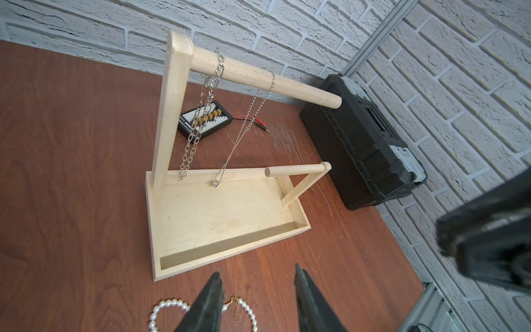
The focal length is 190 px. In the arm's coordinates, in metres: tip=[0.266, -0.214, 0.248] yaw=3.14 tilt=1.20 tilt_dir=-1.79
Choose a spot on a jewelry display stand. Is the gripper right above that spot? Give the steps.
Jewelry display stand: at (209, 223)
Spot straight below the gripper: (180, 311)
Offset right in the picture ≈ 0.018 m
Offset up in the picture ≈ 0.122 m
Picture right, in the arm's axes = (cos(yaw), sin(yaw)) = (cos(3.14), sin(3.14)) = (-1.000, 0.002)
Picture up, in the arm's axes = (-sin(yaw), cos(yaw)) = (-0.002, -1.000)
Move = offset right × picture right + offset up × picture up = 0.018 × (-1.000, 0.002) + 0.122 × (-0.002, -1.000) = (-0.018, -0.122) m
Goal = tip + move = (0.266, -0.214) + (-0.018, -0.122) = (0.248, -0.336) m
Length of the move = √((-0.018)² + (-0.122)²) = 0.123 m
Lined up (within 0.02 m)? 0.123 ≥ 0.02, so no
